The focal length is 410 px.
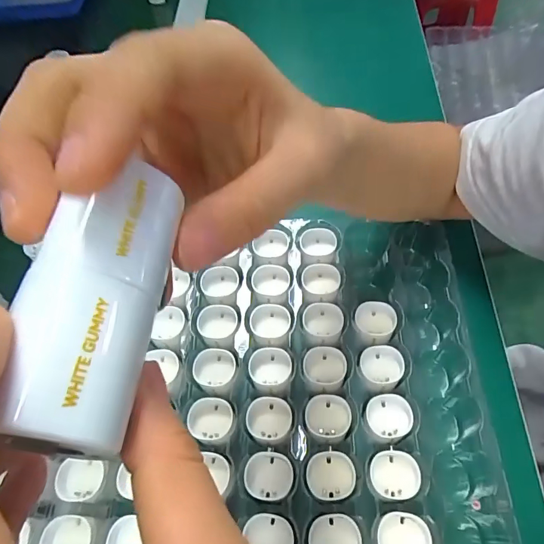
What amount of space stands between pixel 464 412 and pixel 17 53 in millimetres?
811

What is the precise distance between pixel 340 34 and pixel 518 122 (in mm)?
896

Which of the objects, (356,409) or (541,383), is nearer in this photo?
(356,409)

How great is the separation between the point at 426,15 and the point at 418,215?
1.120 metres

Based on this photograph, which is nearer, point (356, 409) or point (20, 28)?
point (356, 409)

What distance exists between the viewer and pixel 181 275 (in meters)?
0.349

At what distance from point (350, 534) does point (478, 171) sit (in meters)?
0.255

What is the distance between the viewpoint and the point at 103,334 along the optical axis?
0.089 metres

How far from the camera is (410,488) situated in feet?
0.812

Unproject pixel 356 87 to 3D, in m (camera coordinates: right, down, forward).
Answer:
(0.247, -0.534, 1.247)

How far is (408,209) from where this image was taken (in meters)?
0.314

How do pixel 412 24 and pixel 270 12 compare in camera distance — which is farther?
pixel 412 24

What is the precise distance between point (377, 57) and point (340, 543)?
1.204 metres

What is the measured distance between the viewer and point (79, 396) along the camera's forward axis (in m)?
0.081

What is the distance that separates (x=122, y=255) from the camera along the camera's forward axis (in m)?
0.100

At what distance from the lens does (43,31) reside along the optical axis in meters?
0.673

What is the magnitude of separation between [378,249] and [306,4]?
75.2 cm

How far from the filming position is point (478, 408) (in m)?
0.268

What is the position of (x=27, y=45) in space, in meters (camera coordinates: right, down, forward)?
(-0.383, -0.352, 0.689)

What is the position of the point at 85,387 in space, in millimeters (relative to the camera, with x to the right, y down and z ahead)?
(-37, 23, 82)

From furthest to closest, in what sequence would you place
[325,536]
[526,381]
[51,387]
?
1. [526,381]
2. [325,536]
3. [51,387]

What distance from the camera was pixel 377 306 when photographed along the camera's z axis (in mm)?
318

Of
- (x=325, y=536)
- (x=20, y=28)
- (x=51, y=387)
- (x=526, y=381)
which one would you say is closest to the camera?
(x=51, y=387)
